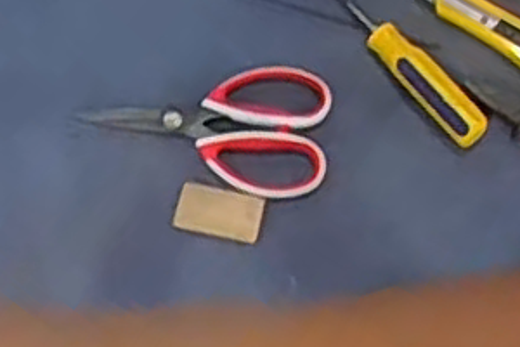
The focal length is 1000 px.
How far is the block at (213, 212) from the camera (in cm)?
72.3
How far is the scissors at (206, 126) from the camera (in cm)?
74.9
